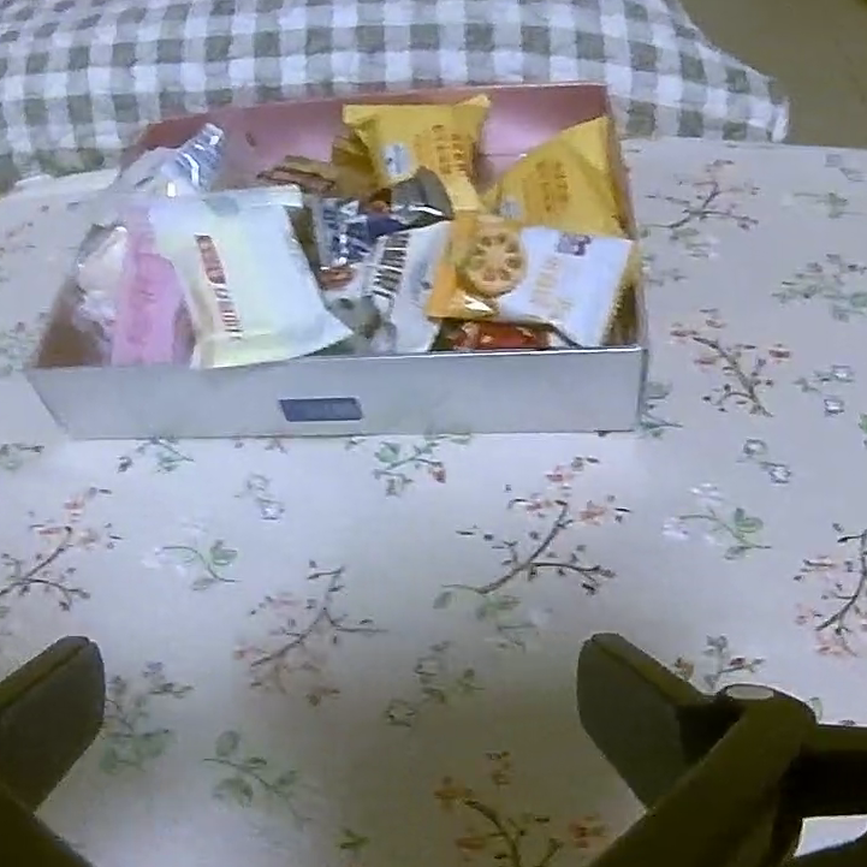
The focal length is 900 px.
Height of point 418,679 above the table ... 0 millimetres
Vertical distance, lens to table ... 280 millimetres
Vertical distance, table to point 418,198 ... 60 millimetres
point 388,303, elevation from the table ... 47 millimetres
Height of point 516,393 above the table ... 25 millimetres
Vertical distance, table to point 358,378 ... 35 millimetres
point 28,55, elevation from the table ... 70 millimetres
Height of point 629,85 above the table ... 26 millimetres
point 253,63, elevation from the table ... 48 millimetres
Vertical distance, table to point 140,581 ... 0 millimetres
